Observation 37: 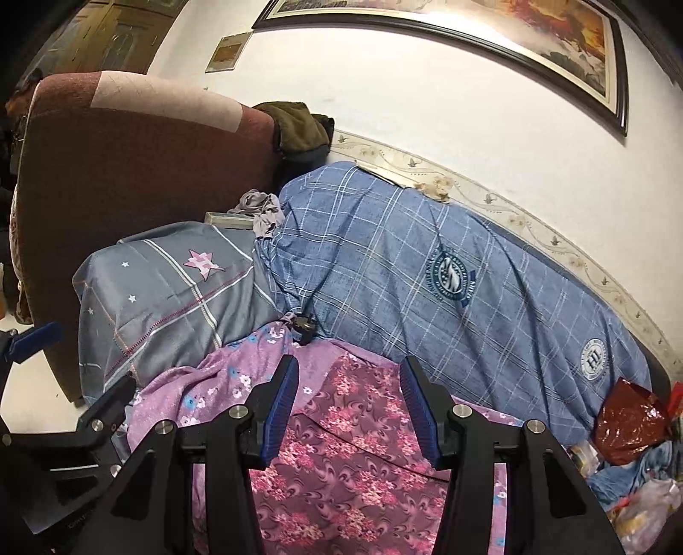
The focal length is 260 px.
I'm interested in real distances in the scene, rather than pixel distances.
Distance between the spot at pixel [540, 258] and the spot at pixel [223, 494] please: Approx. 862 mm
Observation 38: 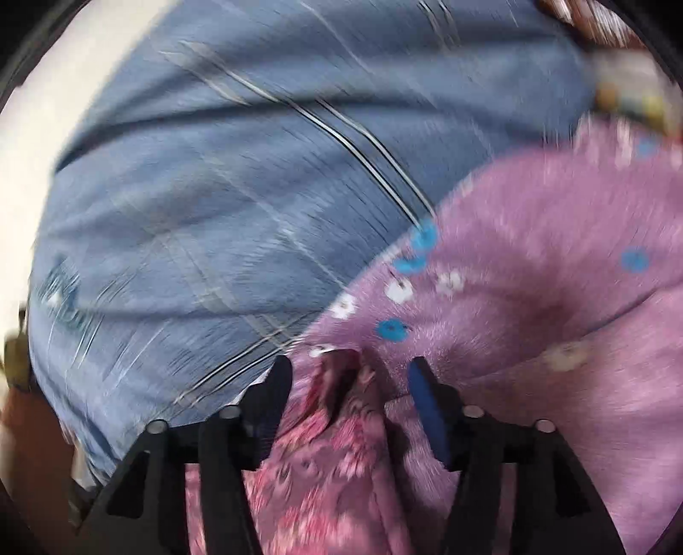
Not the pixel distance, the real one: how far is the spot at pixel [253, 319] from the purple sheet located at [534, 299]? Approx. 178 mm
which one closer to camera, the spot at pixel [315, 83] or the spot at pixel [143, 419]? The spot at pixel [315, 83]
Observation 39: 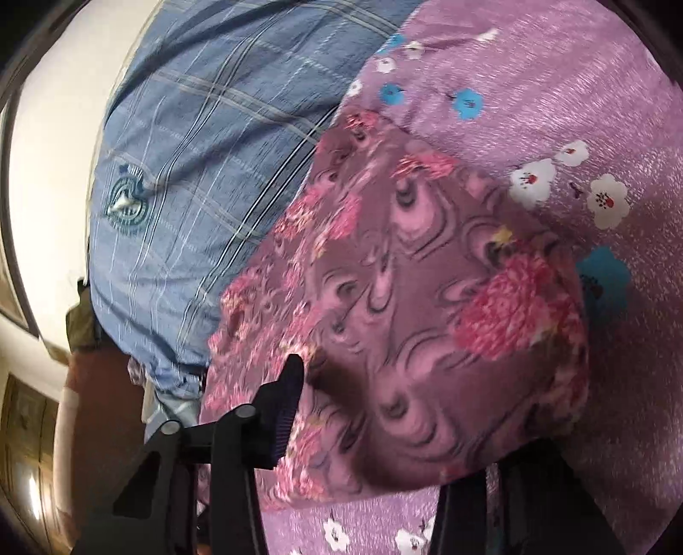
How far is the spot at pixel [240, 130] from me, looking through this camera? Approx. 238 mm
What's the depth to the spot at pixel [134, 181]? Approx. 277 mm
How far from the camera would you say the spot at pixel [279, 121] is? Approx. 233 mm
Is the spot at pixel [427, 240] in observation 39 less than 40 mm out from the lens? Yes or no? No
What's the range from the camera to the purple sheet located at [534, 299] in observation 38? Approx. 111 mm
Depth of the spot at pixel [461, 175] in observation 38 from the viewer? Approx. 139 mm
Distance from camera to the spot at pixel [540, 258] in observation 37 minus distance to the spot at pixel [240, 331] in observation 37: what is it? Approx. 106 mm
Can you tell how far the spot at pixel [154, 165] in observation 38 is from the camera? Approx. 135 mm
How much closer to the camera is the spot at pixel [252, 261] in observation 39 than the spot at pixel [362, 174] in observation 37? 395 mm
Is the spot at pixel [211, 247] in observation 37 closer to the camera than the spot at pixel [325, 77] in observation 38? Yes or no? No
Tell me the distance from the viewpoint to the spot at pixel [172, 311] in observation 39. Approx. 415 mm
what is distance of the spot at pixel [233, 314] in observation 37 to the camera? Approx. 526 mm
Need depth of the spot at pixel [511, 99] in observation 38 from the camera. Approx. 115 mm
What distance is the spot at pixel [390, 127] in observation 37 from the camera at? Approx. 826 mm
